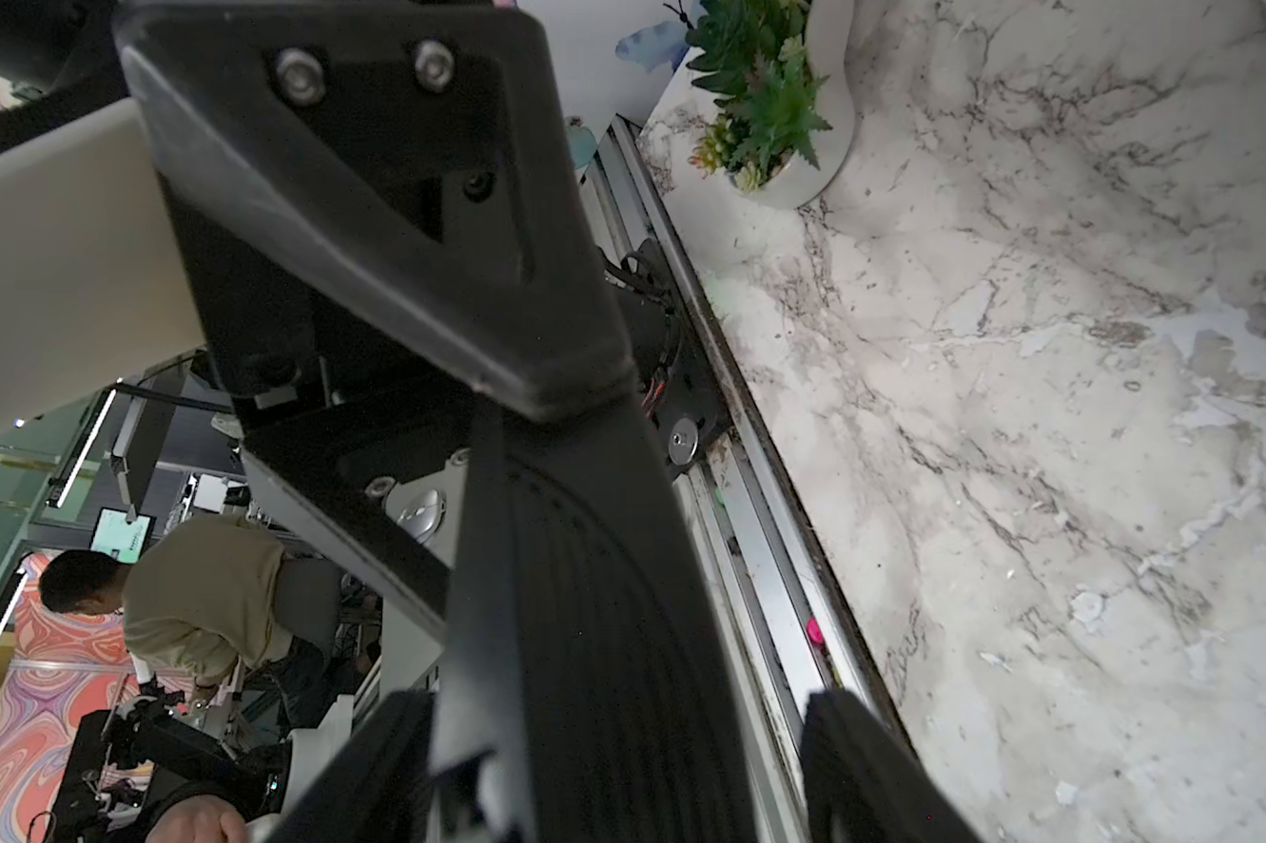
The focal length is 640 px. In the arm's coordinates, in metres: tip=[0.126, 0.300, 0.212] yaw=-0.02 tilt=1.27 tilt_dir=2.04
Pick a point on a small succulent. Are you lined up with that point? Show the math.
Small succulent: pixel (750, 58)
Going straight down, the gripper lands at: (1176, 761)
Offset right in the picture ≈ -0.058 m
Offset up in the picture ≈ 0.332 m
Picture right, in the arm's axes = (cos(yaw), sin(yaw)) = (cos(-0.02), sin(-0.02)) = (1.000, -0.020)
Picture up, in the arm's axes = (-sin(yaw), cos(yaw)) = (0.020, 1.000)
Move = offset right × picture right + offset up × picture up = -0.058 × (1.000, -0.020) + 0.332 × (0.020, 1.000) = (-0.051, 0.333) m
Target = tip + move = (0.126, 0.300) + (-0.051, 0.333) = (0.075, 0.633) m
Length of the move = √((-0.051)² + 0.333²) = 0.337 m
Lined up (within 0.02 m)? 0.337 ≥ 0.02, so no
